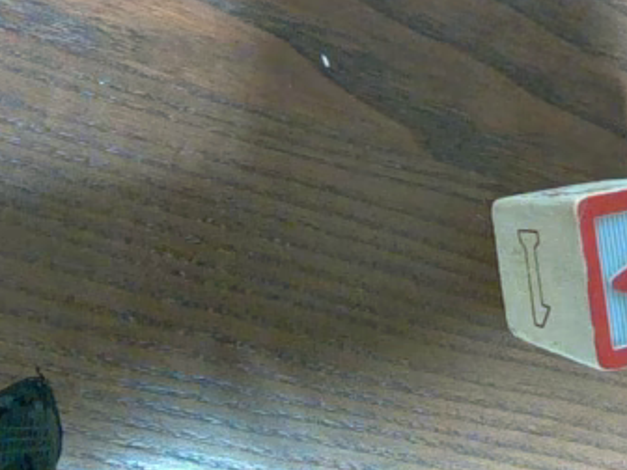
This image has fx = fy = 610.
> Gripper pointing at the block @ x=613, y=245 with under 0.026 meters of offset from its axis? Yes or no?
no
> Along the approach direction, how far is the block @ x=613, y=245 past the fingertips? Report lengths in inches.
about 0.6 inches
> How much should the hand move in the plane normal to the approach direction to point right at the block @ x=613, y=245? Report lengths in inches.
1.7 inches to the right, 0.8 inches up
